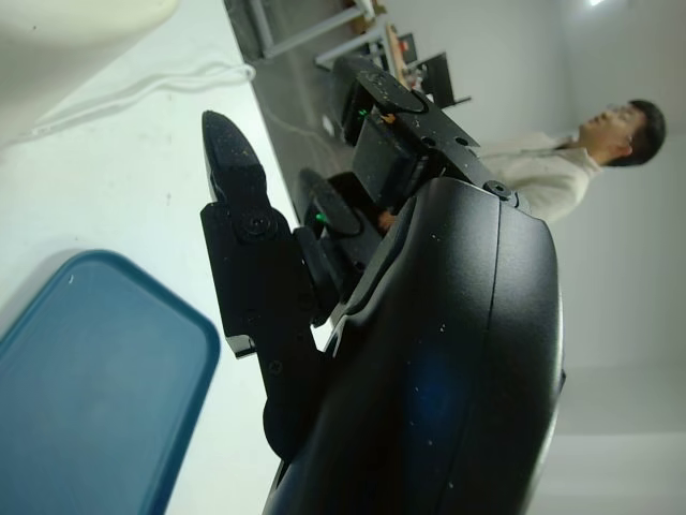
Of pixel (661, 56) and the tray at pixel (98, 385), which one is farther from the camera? Pixel (661, 56).
